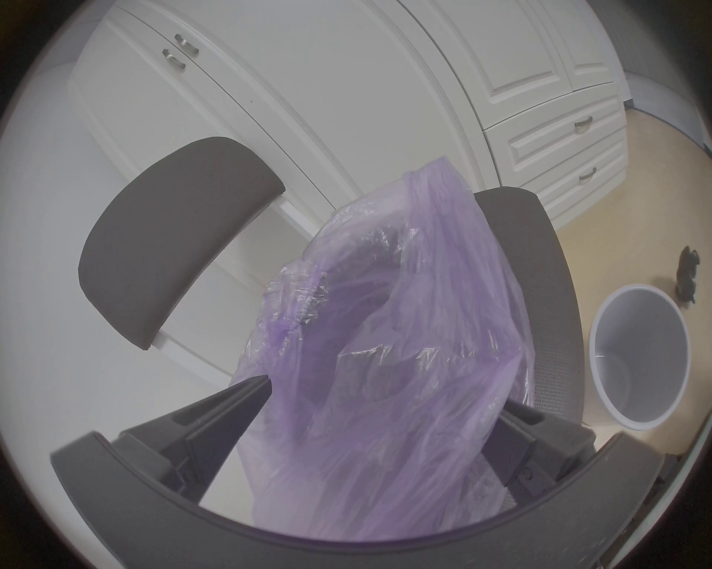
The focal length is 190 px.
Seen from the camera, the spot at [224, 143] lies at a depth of 0.27m.
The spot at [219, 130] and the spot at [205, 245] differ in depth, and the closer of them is the spot at [205, 245].
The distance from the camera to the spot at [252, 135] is 0.32m.
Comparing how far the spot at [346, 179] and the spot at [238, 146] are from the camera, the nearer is the spot at [238, 146].
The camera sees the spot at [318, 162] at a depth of 0.37m.
